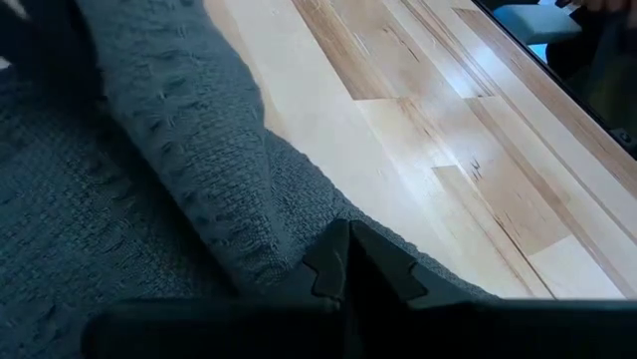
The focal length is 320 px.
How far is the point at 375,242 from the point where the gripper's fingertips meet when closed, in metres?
0.024

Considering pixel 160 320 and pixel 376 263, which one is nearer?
pixel 160 320

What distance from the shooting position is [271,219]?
0.096m

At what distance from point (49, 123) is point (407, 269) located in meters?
0.122

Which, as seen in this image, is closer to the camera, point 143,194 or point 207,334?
point 207,334

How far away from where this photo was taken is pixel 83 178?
0.101 m

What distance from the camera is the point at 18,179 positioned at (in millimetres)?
95

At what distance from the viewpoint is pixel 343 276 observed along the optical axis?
0.225 ft

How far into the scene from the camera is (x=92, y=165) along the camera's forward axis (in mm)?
104

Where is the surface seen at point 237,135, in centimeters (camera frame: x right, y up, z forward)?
(-2.7, 1.5, 10.4)

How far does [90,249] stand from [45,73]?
0.065 metres

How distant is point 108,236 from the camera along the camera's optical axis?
95mm

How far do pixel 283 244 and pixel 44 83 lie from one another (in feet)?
0.327

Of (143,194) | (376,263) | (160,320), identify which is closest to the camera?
(160,320)

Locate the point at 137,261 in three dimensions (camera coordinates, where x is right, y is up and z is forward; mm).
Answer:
(-54, -23, 94)

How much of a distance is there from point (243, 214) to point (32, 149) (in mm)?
72

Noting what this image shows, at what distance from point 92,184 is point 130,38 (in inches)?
1.89

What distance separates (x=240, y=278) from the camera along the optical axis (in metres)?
0.089

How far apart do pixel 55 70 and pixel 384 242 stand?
12.2 cm

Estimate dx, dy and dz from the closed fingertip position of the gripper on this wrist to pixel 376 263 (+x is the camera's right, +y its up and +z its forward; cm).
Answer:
(0.3, 0.1, -3.5)

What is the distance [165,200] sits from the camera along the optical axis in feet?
0.343

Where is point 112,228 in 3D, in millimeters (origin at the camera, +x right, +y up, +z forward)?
(-63, -14, 96)

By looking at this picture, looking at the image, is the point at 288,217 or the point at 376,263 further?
the point at 288,217

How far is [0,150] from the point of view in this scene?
9.8 centimetres

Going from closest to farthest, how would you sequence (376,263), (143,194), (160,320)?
(160,320)
(376,263)
(143,194)
